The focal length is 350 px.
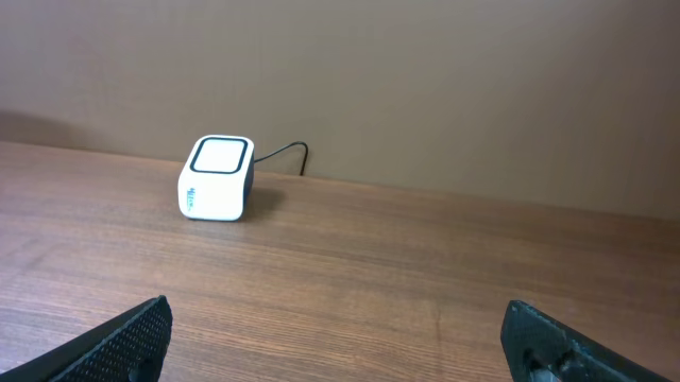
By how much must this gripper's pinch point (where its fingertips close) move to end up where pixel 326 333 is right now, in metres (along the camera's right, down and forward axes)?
(-0.009, 0.100, 0.228)

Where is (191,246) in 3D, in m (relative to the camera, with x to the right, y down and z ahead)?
(-0.179, 0.070, 0.426)

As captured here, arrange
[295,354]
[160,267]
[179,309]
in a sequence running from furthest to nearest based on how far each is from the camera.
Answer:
1. [160,267]
2. [179,309]
3. [295,354]

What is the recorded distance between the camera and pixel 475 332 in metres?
0.336

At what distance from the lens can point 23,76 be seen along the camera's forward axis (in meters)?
0.635

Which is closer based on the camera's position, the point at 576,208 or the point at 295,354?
the point at 295,354

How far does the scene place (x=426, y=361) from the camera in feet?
0.993

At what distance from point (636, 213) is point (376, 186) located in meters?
0.457

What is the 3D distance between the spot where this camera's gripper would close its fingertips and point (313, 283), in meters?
0.297

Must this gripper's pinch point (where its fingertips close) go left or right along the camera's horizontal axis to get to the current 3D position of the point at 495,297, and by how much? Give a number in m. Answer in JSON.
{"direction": "right", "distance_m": 0.179}

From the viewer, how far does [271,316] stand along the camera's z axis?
1.099 feet

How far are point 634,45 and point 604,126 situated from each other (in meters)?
0.120

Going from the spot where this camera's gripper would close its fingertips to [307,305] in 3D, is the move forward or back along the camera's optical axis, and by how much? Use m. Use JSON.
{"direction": "forward", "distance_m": 0.258}

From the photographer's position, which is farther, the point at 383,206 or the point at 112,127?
the point at 112,127

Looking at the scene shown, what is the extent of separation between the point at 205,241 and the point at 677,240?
70.4 cm

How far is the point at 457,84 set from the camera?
0.542 metres

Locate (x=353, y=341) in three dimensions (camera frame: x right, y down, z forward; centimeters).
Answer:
(1.5, 13.9, 31.6)

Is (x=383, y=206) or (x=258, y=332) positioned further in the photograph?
(x=383, y=206)

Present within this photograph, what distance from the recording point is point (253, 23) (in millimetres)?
543

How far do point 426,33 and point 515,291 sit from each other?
14.97 inches

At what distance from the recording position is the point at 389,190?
616 mm

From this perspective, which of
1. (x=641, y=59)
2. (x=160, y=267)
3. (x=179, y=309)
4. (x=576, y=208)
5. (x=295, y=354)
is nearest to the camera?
(x=295, y=354)

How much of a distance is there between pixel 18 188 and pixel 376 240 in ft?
1.816

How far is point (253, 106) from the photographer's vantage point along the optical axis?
603 mm

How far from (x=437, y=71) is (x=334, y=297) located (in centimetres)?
38.1

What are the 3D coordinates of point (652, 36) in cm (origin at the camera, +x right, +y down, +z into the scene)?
(44.5, -21.6, 48.2)

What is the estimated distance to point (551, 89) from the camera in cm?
52.8
